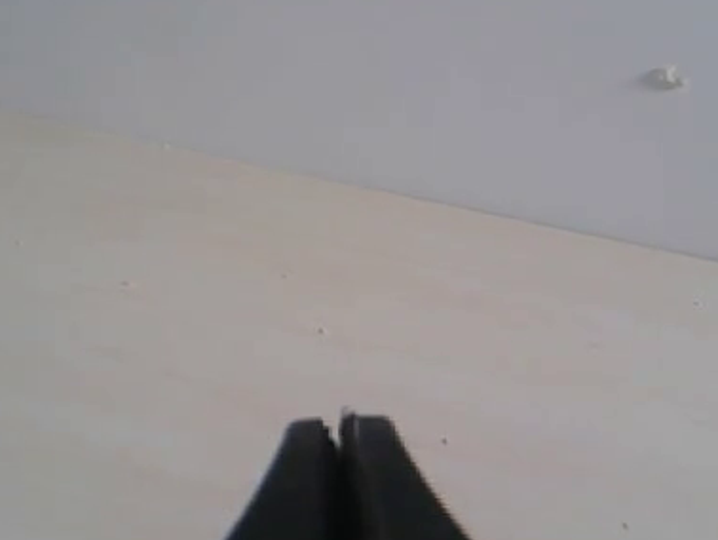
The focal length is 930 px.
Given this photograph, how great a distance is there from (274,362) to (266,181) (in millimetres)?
223

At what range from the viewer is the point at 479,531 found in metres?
0.412

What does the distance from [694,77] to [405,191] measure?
21.2 cm

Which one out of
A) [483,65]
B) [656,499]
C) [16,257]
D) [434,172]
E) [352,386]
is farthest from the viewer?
[434,172]

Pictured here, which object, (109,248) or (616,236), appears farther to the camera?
(616,236)

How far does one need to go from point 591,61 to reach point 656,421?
0.253 m

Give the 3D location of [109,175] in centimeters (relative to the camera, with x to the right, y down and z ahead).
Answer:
(-17.4, -6.6, 64.5)

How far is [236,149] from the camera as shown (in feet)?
2.292

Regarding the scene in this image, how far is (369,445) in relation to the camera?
0.108 metres

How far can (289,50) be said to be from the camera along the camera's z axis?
65.1cm

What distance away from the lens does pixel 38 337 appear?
472mm

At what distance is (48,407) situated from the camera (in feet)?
1.405

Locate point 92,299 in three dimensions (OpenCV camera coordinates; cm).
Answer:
(-14.7, 1.6, 51.0)

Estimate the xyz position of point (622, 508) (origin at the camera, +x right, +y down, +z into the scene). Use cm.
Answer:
(12.1, 11.0, 44.3)

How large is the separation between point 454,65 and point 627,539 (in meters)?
0.344

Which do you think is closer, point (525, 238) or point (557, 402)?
point (557, 402)

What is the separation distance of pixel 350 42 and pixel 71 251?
24.0 cm

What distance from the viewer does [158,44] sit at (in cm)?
65.9

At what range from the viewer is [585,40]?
62.7cm

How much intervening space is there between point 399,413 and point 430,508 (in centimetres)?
38.3

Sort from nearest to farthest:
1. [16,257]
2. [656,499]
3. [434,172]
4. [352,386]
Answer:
1. [656,499]
2. [352,386]
3. [16,257]
4. [434,172]

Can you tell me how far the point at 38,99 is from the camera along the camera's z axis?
27.34 inches
